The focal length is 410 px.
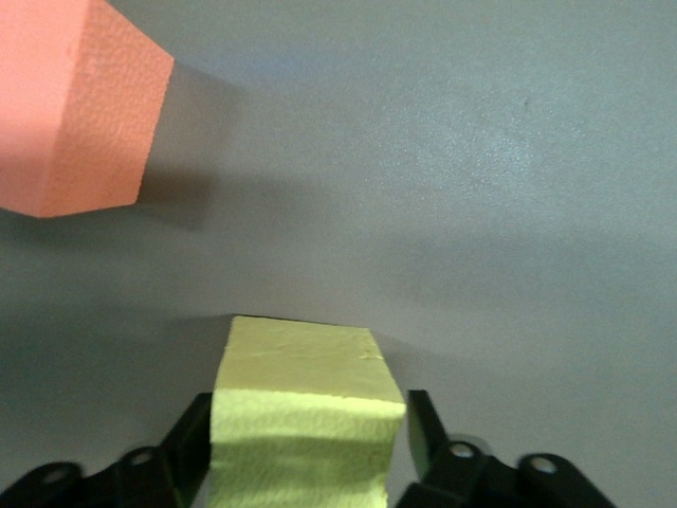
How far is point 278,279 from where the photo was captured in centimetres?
17.7

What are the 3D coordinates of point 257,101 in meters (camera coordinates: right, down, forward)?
(-0.033, -0.062, 0.163)

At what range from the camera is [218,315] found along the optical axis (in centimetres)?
17.8

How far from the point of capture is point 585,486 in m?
0.094

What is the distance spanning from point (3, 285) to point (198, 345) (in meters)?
0.084

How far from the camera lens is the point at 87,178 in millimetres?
125

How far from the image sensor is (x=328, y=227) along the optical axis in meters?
0.174

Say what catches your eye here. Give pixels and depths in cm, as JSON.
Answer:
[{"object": "yellow block", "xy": [307, 407], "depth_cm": 11.7}]

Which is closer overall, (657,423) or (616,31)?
(616,31)

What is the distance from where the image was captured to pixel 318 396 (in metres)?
0.117

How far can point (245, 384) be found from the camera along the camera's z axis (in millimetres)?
119

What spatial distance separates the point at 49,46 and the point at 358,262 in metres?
0.124

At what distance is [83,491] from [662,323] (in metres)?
0.237

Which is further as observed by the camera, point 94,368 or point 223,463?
point 94,368

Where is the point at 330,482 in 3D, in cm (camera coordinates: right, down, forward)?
(-0.3, 6.9, 12.4)

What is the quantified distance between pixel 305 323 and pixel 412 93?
0.106m

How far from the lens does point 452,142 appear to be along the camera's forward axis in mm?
170
